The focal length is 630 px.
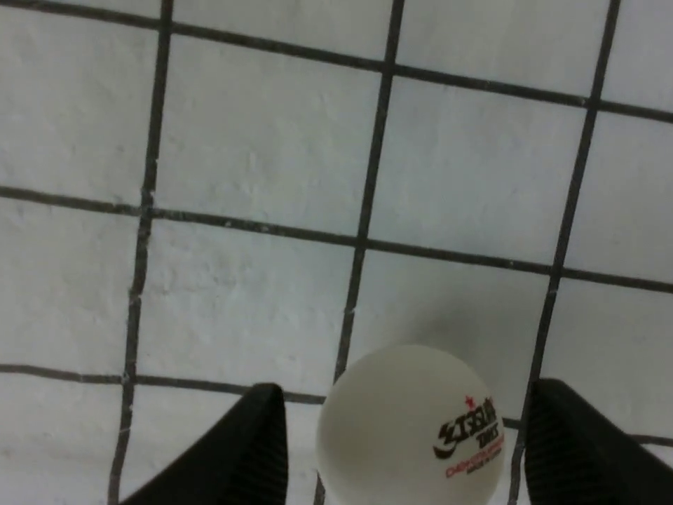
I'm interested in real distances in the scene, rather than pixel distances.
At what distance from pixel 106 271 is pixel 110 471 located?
0.049 meters

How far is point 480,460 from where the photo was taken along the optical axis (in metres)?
0.121

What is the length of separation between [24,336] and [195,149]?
58mm

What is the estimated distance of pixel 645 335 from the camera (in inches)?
6.06

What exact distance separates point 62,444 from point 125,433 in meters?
0.015

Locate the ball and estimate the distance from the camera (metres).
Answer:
(408, 428), 0.121 metres

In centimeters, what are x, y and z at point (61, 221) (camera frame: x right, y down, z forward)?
(-6.1, -0.7, 14.8)

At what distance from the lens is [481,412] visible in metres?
0.125

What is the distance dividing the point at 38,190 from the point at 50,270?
0.059 ft

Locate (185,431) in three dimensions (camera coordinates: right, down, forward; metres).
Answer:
(-0.036, 0.043, 0.156)

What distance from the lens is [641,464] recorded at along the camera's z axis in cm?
8.1

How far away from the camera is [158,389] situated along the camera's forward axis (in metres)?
0.155

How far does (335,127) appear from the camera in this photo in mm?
145

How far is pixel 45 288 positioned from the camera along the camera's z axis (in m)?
0.150

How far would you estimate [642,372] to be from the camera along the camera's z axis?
0.155 metres
